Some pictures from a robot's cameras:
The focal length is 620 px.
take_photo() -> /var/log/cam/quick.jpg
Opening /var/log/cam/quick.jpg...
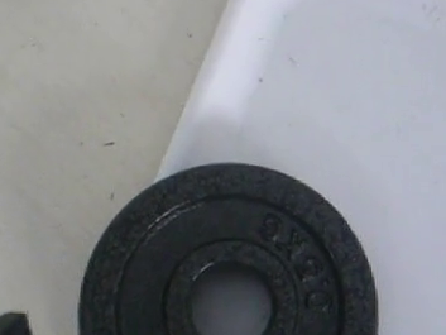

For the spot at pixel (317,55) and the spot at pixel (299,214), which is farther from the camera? the spot at pixel (317,55)
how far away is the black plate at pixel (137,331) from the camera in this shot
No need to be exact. 187 mm
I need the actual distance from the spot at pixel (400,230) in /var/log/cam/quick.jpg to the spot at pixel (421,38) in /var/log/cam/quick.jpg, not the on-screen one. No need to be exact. 74 mm
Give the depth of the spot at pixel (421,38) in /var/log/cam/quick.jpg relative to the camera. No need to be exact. 229 mm
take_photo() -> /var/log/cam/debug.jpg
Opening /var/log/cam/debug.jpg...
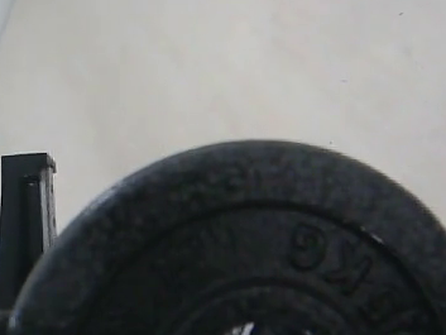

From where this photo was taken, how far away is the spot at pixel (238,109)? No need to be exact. 424 mm
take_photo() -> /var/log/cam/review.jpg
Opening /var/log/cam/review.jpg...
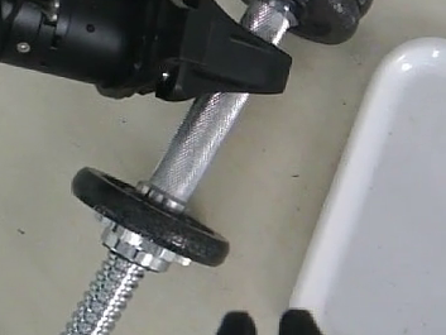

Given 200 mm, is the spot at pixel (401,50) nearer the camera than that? no
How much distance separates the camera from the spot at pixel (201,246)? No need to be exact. 281 mm
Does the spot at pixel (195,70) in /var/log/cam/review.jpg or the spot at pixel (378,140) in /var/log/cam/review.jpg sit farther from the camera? the spot at pixel (378,140) in /var/log/cam/review.jpg
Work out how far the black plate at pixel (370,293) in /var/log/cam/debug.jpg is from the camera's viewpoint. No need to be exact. 100 mm
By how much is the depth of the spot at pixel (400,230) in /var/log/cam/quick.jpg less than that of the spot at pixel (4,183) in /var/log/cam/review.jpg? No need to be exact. 233 mm
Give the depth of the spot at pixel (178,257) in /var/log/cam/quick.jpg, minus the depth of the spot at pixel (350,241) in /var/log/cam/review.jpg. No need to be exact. -153 mm
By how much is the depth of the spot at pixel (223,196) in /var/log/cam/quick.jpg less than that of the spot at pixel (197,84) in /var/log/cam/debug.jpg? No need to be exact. 267 mm
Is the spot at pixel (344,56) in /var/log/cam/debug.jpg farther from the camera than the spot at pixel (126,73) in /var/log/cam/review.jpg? yes
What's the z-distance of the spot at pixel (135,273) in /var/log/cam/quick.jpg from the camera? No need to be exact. 192 mm
